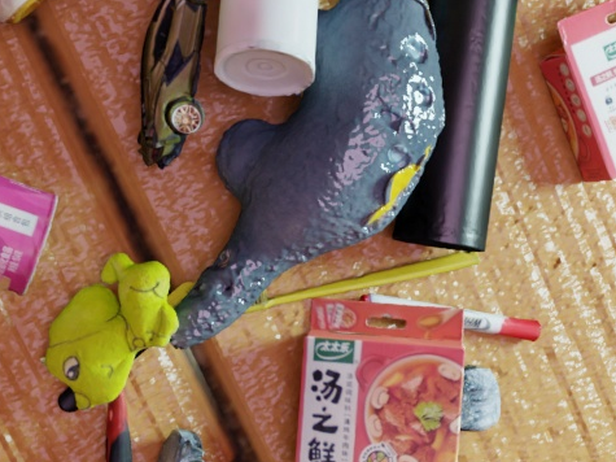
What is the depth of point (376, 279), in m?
0.854
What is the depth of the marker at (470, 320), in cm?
88.9
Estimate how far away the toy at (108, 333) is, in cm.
78.4
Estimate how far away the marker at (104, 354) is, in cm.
81.0
